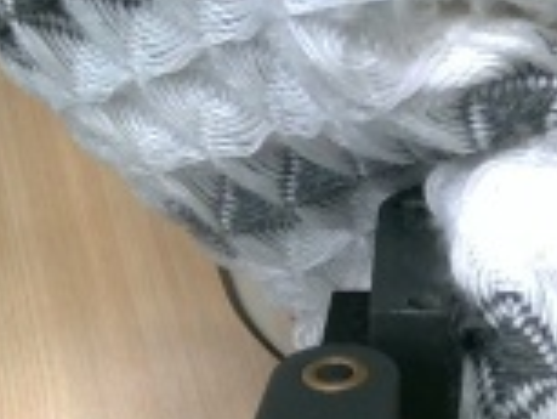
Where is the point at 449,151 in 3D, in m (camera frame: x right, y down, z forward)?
(0.020, -0.007, 0.088)

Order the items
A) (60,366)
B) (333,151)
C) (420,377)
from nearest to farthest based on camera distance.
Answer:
(420,377) < (333,151) < (60,366)

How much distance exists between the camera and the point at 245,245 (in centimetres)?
11.5

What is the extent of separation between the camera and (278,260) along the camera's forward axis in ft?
0.38

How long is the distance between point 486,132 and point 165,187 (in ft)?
0.15

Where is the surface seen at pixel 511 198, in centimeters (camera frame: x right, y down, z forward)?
(2.5, -0.1, 8.1)

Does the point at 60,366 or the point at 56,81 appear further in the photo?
the point at 60,366

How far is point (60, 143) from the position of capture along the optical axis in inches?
11.25

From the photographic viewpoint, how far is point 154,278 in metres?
0.25

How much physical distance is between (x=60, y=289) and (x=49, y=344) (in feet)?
0.06

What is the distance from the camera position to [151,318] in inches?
9.64

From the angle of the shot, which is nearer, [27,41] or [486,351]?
[486,351]

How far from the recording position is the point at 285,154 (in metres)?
0.10

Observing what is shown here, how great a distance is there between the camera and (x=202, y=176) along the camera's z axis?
4.13 inches

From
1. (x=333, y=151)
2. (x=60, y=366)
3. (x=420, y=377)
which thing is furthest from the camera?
(x=60, y=366)

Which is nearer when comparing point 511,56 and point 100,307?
point 511,56

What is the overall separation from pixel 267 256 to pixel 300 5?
42 mm

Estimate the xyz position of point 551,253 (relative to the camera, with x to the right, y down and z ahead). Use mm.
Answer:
(28, 5, 78)

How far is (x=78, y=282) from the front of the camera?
10.22 inches

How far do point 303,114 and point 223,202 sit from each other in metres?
0.02

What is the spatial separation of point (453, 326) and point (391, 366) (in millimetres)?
10

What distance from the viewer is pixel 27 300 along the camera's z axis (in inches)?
10.37
